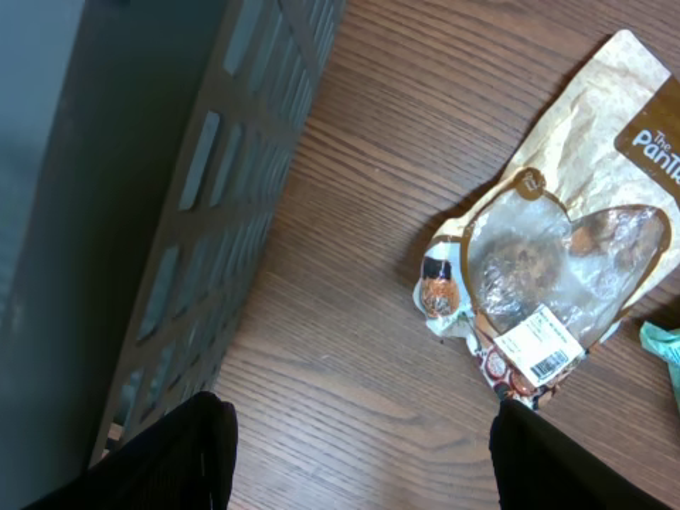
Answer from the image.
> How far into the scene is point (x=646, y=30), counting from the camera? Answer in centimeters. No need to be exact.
29 cm
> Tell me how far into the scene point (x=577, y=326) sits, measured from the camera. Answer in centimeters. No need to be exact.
29 cm
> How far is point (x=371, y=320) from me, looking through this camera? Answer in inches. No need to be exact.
13 in
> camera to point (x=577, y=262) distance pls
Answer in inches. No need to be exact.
11 in
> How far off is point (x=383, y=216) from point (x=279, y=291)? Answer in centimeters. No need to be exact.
9 cm
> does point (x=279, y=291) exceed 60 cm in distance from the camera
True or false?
false
